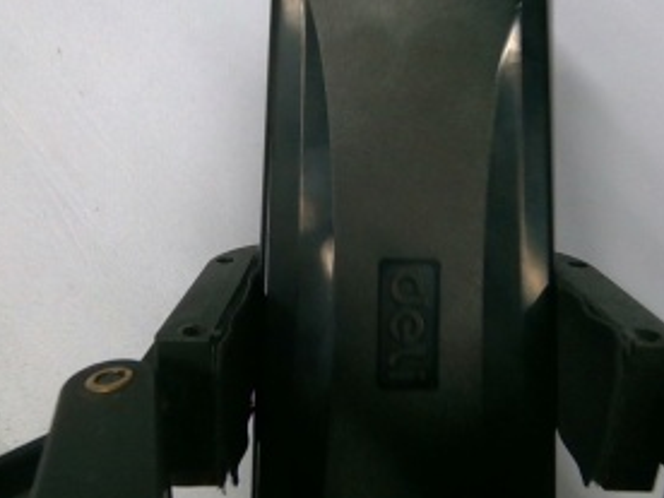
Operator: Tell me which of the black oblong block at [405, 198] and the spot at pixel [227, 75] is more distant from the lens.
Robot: The spot at pixel [227, 75].
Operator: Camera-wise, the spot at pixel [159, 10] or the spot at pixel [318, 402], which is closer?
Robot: The spot at pixel [318, 402].
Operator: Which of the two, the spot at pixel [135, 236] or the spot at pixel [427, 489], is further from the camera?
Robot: The spot at pixel [135, 236].
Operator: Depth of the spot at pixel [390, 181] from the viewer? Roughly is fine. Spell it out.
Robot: Seventy-nine millimetres.
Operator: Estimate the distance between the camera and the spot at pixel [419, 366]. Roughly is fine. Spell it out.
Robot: Seventy-six millimetres.
